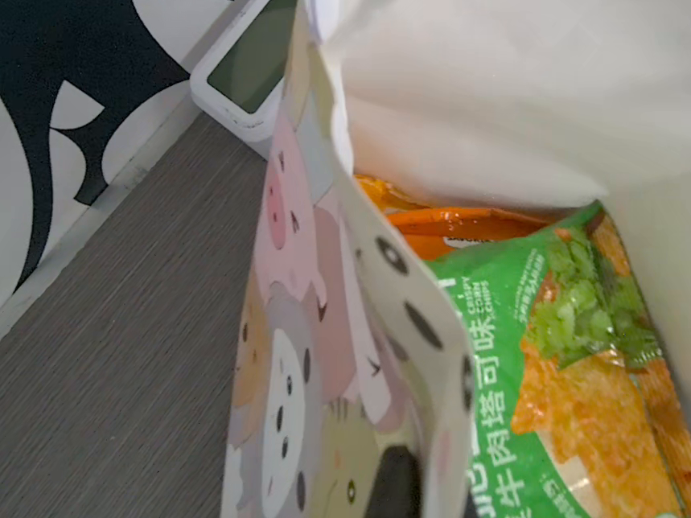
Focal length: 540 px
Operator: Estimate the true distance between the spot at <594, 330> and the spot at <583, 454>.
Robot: The straight-line distance between the spot at <594, 330> and the spot at <583, 454> is 4.0 cm.
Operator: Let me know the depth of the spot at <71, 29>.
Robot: The distance between the camera and the spot at <71, 29> comes out to 33.7 cm.
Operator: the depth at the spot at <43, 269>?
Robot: The spot at <43, 269> sits 43.9 cm from the camera.
